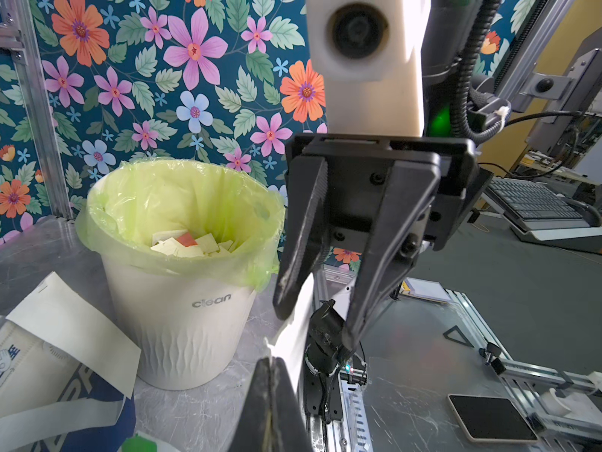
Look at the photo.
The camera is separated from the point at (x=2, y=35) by four hundred forty-six millimetres.
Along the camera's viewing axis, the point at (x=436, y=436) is five hundred six millimetres out.
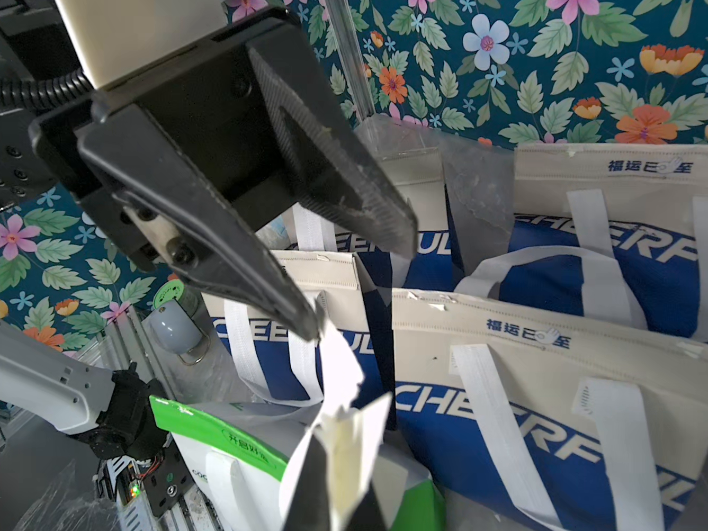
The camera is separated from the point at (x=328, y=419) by eighty-nine millimetres.
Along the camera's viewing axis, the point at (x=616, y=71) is five hundred fifteen millimetres out.
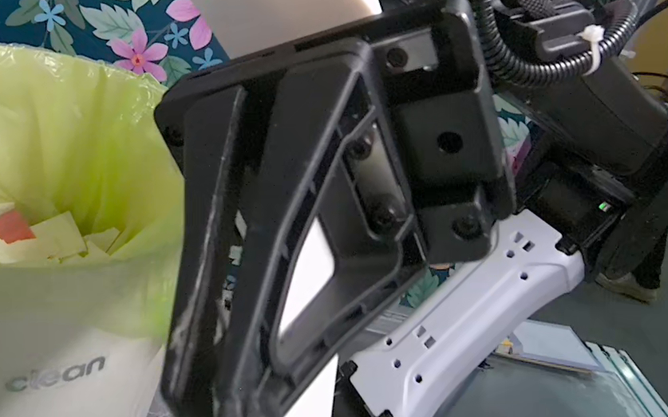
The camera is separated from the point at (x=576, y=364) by eight hundred seventy-five millimetres.
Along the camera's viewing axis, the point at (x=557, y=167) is four hundred fifty-eight millimetres out.
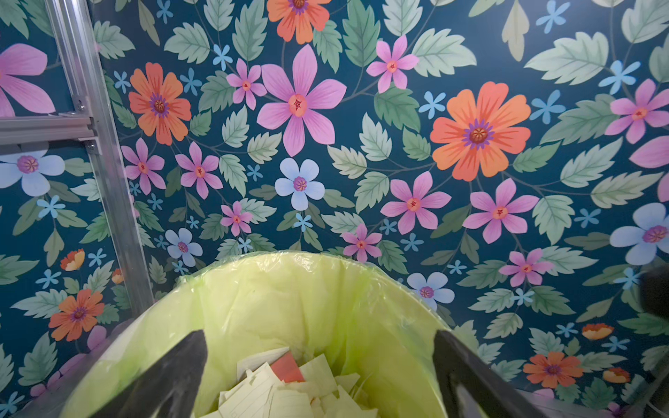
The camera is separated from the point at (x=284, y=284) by two hundred eighty-eight millimetres.
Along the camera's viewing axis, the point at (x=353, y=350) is two hundred eighty-three millimetres out.
